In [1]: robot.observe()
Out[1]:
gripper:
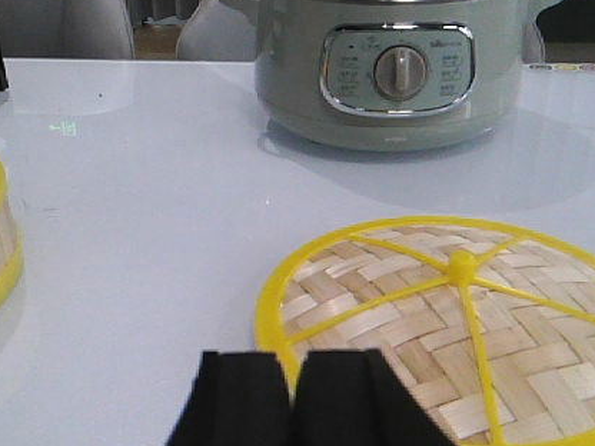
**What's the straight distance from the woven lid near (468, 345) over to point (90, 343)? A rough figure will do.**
20 cm

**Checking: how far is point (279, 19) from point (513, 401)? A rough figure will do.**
37 cm

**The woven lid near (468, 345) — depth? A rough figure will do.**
34 cm

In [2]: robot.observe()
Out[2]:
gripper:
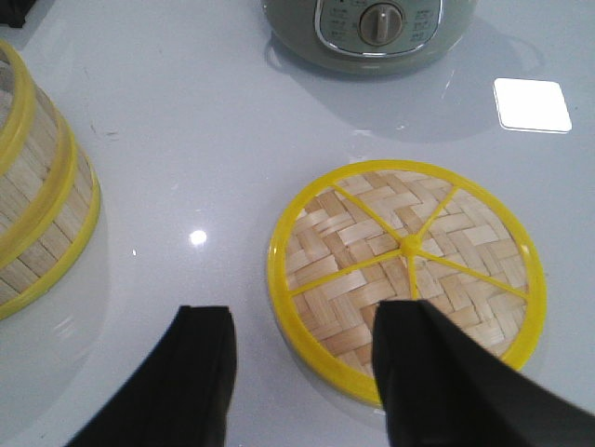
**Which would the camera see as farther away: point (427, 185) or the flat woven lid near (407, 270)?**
point (427, 185)

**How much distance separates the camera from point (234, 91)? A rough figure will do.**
51 cm

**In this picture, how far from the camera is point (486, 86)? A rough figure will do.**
52 cm

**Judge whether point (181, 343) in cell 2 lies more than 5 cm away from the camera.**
yes

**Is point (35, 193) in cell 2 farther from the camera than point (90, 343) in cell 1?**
no

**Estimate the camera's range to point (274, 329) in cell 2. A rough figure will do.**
36 cm

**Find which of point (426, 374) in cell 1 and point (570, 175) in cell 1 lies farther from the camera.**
point (570, 175) in cell 1

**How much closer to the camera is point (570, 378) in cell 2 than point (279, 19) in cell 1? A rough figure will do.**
23 cm

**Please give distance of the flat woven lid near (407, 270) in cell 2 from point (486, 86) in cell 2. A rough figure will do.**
28 cm

